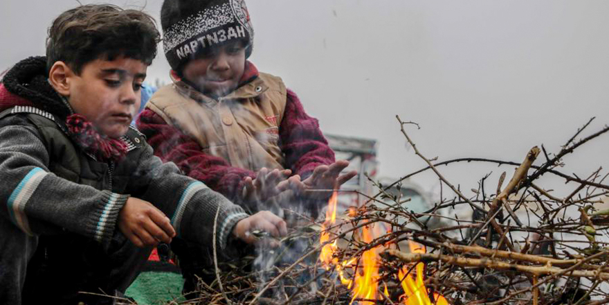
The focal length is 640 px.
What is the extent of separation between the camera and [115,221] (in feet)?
8.05

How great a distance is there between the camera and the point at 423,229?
2.16 meters

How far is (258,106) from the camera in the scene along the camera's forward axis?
3.61m

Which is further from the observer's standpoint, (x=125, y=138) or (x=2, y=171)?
(x=125, y=138)

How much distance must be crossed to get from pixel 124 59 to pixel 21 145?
614 millimetres

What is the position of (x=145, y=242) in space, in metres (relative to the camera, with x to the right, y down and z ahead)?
(-0.61, 0.35, 2.46)

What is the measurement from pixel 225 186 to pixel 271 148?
1.47ft

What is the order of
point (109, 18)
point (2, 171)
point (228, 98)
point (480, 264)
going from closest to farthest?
point (480, 264), point (2, 171), point (109, 18), point (228, 98)

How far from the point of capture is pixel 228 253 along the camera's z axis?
2.94 metres

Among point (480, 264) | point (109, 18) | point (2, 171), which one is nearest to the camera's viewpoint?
point (480, 264)

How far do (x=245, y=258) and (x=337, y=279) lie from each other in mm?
431

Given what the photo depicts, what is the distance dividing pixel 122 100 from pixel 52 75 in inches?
13.3

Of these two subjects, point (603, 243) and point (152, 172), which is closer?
point (603, 243)

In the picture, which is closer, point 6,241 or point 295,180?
point 6,241

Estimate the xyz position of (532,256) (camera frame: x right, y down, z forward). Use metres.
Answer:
(0.69, 0.31, 1.93)

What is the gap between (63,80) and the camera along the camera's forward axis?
286cm

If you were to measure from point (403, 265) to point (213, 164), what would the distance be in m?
1.39

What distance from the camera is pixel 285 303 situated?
6.85 feet

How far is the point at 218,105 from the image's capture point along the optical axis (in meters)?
3.51

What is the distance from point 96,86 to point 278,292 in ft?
4.08

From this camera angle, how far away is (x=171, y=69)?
366 centimetres

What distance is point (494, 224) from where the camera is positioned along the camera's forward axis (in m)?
2.14

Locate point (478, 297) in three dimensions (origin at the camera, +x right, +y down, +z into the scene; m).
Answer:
(0.60, 0.50, 2.18)
